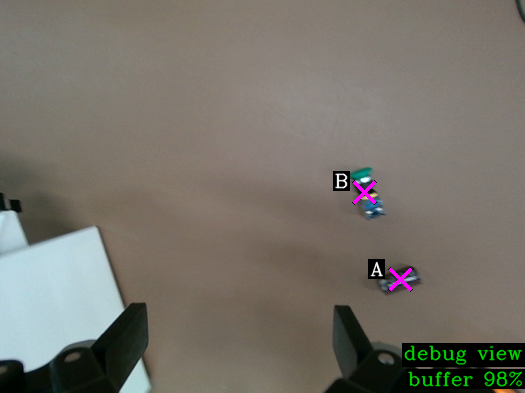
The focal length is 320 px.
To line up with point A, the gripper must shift right.
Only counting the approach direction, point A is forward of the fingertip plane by 33.9 centimetres.
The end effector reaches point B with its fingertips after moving 17.3 centimetres right, 2.8 centimetres up and 34.3 centimetres forward.
